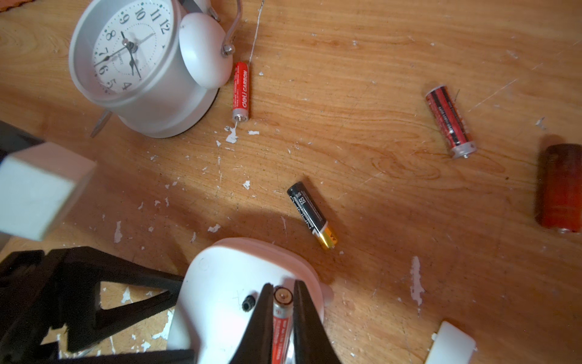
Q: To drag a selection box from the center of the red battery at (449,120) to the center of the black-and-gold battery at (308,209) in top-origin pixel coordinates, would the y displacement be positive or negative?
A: positive
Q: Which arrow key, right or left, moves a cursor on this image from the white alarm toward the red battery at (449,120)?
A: right
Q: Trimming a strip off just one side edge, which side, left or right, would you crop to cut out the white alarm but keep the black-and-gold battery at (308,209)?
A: left
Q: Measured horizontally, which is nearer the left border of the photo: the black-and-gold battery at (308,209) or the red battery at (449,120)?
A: the black-and-gold battery
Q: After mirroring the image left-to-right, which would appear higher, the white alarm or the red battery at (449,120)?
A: the white alarm
